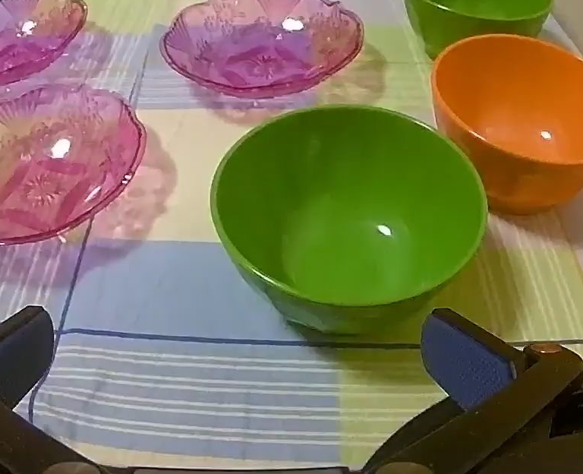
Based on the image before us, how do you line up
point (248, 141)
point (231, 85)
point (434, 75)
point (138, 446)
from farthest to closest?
point (231, 85) > point (434, 75) > point (248, 141) > point (138, 446)

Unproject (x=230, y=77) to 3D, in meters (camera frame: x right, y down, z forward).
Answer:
(-0.057, -0.151, 0.520)

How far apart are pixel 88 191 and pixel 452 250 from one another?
28.3cm

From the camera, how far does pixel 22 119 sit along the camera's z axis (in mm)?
456

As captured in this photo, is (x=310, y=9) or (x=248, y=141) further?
(x=310, y=9)

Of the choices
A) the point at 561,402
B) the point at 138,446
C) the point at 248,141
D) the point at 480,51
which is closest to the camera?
the point at 561,402

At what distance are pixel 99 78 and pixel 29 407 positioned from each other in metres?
0.349

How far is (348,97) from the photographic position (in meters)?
0.497

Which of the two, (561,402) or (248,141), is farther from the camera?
(248,141)

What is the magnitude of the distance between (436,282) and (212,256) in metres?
0.171

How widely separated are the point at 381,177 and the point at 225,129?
161mm

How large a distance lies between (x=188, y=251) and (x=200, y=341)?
0.072 m

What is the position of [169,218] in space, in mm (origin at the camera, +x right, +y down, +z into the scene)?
(-89, -13, 408)

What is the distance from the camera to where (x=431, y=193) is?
35.0cm

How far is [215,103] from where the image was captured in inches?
19.53

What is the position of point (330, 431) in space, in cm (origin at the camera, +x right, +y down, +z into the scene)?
(2.3, 10.9, 30.4)

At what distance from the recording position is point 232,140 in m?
0.463

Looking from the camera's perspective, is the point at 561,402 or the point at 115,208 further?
the point at 115,208

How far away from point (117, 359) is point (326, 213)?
0.166 metres

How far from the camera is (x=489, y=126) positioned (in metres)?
0.436

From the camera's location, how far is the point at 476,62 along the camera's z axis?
0.419m

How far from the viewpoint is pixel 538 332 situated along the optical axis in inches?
13.40

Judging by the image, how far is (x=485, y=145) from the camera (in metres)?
0.338
